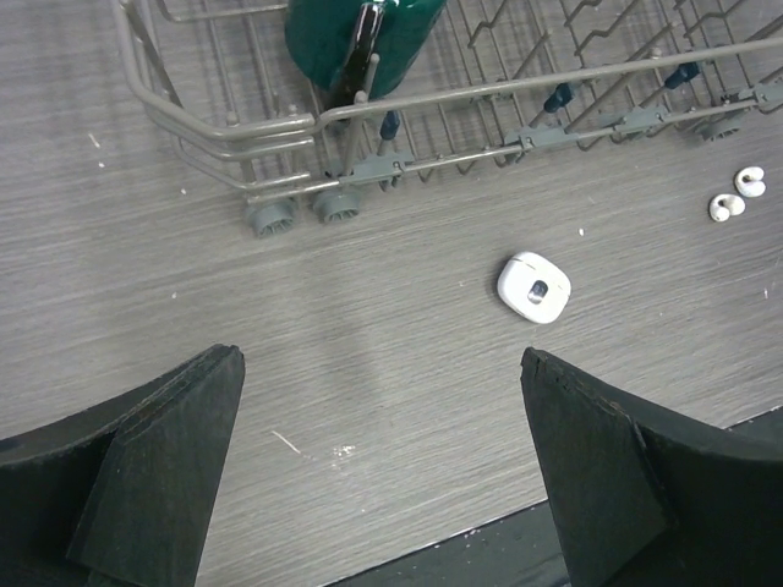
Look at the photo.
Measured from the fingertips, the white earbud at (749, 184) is 43.0 centimetres away.
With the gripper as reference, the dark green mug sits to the left.
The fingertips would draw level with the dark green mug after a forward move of 20.4 centimetres.
